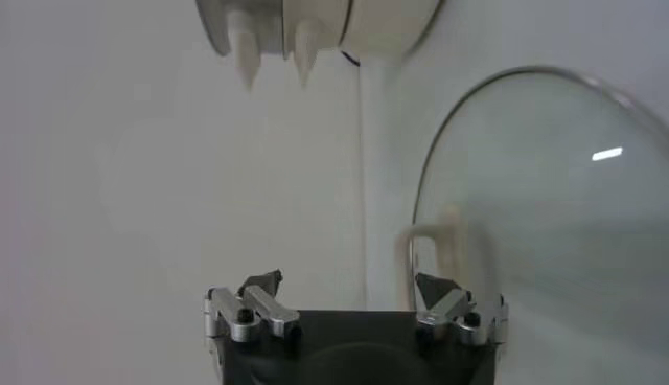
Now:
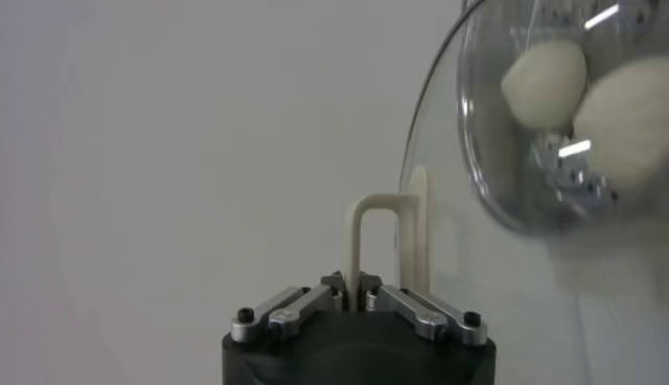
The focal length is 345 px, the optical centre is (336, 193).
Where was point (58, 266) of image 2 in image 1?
out of view
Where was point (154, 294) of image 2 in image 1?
[3, 156]
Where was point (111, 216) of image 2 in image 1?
out of view
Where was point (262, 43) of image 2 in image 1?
out of view
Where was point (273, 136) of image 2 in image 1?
[113, 21]
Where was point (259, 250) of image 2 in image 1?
[102, 119]
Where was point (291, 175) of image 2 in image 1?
[130, 56]
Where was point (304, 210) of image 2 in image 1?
[142, 86]
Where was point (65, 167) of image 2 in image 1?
out of view
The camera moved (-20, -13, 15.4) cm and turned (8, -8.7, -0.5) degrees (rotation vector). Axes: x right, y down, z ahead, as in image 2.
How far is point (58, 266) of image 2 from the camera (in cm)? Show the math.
Same point in image 1: out of view, so can't triangulate
Depth ≈ 52.0 cm
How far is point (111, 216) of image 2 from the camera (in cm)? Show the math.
Same point in image 1: out of view, so can't triangulate
Depth ≈ 53.3 cm
